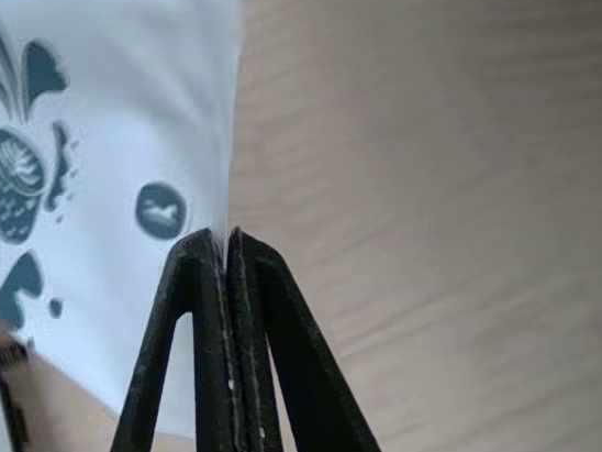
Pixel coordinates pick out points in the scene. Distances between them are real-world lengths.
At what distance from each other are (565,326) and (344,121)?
142 millimetres

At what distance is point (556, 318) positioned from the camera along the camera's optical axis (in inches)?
14.02

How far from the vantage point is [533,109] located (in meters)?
0.40

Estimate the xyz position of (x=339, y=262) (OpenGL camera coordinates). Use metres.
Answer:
(0.017, -0.017, -0.338)

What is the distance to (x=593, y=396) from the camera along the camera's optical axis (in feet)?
1.13

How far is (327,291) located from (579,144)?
163 mm

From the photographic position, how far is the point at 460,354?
1.099ft

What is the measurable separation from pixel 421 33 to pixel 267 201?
0.437ft

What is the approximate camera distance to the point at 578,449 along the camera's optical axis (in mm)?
330

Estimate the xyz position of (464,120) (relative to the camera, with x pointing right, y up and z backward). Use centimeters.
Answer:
(8.0, 5.3, -38.9)

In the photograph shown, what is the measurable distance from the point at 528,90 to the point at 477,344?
0.15 m

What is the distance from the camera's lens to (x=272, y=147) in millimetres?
354

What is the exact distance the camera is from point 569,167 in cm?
39.5

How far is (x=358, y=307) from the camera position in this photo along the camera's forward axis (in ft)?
1.09

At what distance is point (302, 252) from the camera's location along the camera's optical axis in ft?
1.10

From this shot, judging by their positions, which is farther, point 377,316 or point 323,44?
point 323,44

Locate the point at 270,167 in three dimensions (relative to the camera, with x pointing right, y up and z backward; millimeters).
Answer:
(-16, 28, -349)

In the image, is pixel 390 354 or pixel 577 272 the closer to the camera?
pixel 390 354
